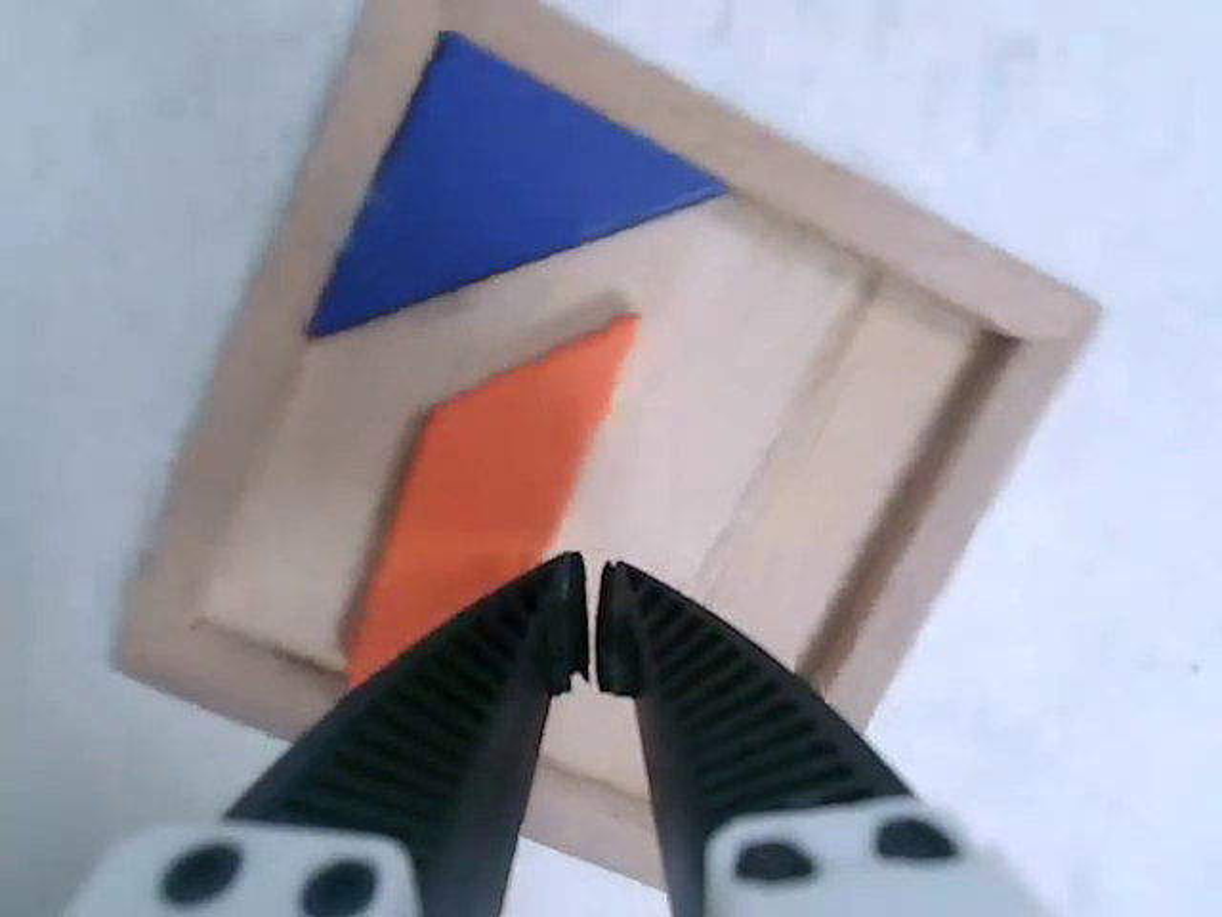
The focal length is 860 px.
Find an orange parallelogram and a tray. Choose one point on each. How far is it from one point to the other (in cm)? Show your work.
Orange parallelogram: at (487, 478), depth ≈ 14.6 cm
Tray: at (896, 478), depth ≈ 15.0 cm
Difference in the image plane ≈ 7.0 cm
Depth difference = 15.0 - 14.6 = 0.4 cm
Total distance = √(difference in the image plane² + depth difference²) = √(7.0² + 0.4²) = 7.0 cm
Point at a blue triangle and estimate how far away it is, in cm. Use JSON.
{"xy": [497, 182], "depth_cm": 13.5}
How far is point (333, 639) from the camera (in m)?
0.15
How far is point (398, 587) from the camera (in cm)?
15.1
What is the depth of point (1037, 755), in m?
0.16
